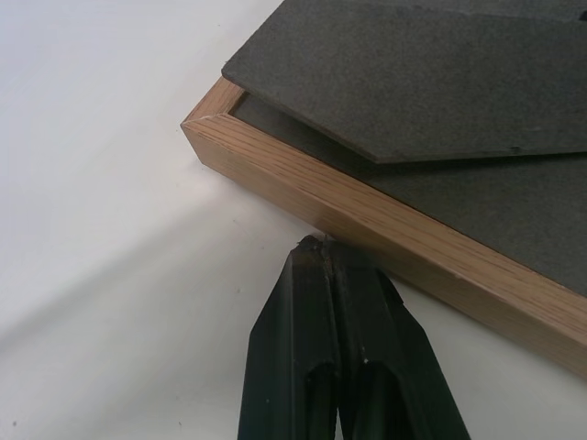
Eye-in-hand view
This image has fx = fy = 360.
Question: distance camera point column 422, row 190
Report lengths in meters. Round it. Format: JSON
Answer: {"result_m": 0.08}

Question: Estimate the camera's range to point column 444, row 315. Report lengths in meters. Round it. Format: JSON
Answer: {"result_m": 0.09}

Question: Depth reading at point column 489, row 331? Report lengths in meters. Round it. Format: JSON
Answer: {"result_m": 0.09}

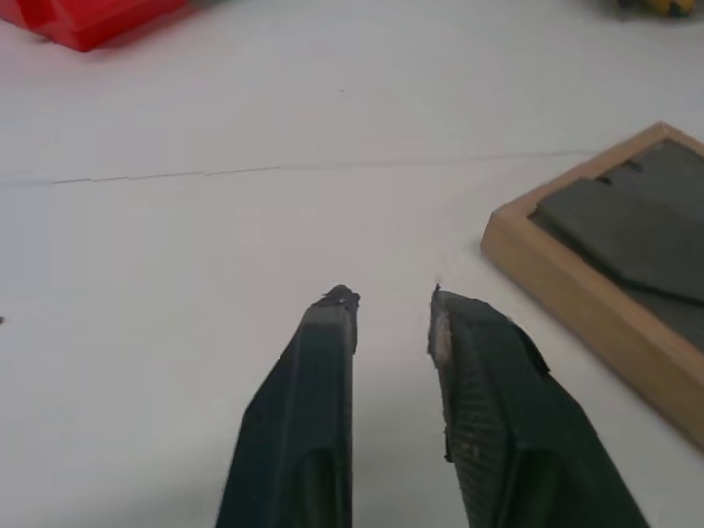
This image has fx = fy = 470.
Question: distance camera point column 594, row 286
Report lengths in meters. Round it. Format: JSON
Answer: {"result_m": 0.16}

Question: Estimate the camera's range to point column 594, row 245. Report lengths in meters. Round it. Format: JSON
Answer: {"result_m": 0.17}

Question: Depth reading at point column 256, row 428? Report lengths in meters. Round it. Format: JSON
Answer: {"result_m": 0.06}

